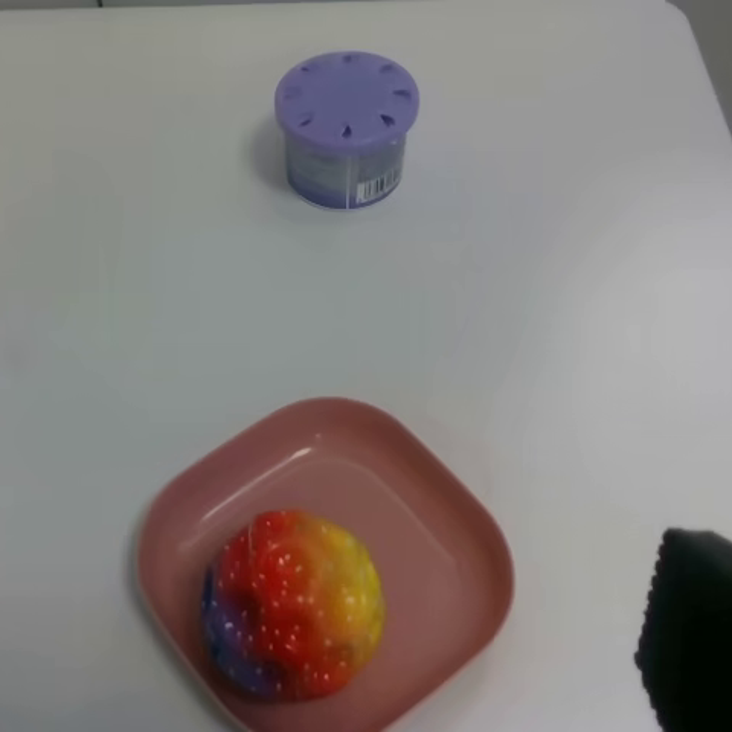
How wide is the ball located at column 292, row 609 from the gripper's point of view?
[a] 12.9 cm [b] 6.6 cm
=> [b] 6.6 cm
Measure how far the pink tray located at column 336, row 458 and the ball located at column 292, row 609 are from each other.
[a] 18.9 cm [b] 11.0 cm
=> [b] 11.0 cm
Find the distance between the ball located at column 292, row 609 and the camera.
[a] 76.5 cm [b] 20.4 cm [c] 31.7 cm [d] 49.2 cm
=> [c] 31.7 cm
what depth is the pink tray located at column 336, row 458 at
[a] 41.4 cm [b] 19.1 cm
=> [a] 41.4 cm
